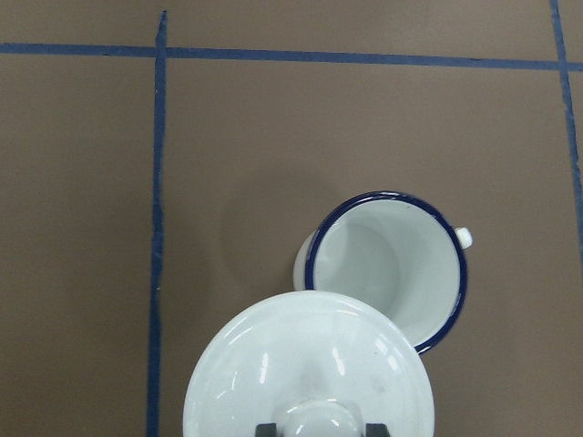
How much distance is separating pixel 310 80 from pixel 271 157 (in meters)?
0.081

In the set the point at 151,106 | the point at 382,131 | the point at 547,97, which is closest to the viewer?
the point at 151,106

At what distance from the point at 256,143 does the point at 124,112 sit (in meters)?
0.116

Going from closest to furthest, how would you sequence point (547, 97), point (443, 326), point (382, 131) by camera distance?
point (443, 326), point (382, 131), point (547, 97)

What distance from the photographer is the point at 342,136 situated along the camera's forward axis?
0.387 m

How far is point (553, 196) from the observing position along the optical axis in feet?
1.339

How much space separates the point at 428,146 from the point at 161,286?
10.65 inches

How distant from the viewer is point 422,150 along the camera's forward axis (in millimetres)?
396

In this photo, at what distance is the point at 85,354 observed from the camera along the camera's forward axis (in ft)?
1.102

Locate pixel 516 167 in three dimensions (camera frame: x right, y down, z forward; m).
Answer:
(0.216, -0.052, 0.407)

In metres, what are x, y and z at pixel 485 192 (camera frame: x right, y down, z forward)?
(0.182, -0.027, 0.399)

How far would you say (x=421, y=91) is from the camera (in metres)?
0.403

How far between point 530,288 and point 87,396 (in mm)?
394

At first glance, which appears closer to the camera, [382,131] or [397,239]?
[397,239]

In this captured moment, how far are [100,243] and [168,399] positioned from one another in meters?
0.137

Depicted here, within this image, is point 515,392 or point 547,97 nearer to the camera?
point 515,392

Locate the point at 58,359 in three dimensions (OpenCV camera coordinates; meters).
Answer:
(-0.184, 0.109, 0.333)

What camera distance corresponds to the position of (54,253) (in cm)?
34.2

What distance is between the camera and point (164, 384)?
0.340 meters

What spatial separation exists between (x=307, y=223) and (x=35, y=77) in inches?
10.33

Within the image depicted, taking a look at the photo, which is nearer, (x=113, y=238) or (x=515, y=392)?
(x=113, y=238)

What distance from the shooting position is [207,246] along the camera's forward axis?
0.359 m

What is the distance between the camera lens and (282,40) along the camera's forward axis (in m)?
0.391
